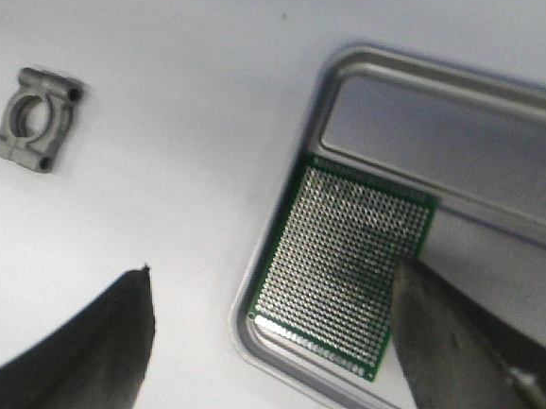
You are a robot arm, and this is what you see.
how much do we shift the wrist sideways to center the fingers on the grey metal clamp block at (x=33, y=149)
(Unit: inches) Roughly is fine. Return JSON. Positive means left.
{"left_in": 5}
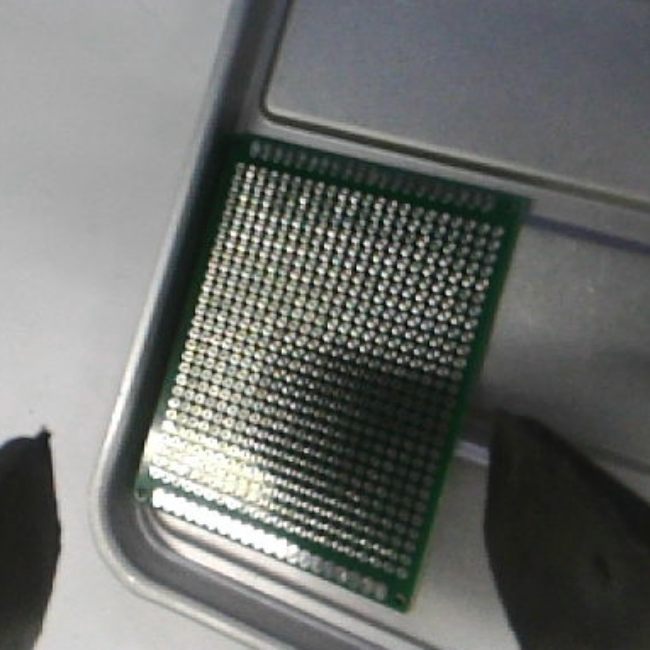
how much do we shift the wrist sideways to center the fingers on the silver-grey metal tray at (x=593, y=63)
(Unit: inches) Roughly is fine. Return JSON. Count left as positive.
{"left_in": -2}
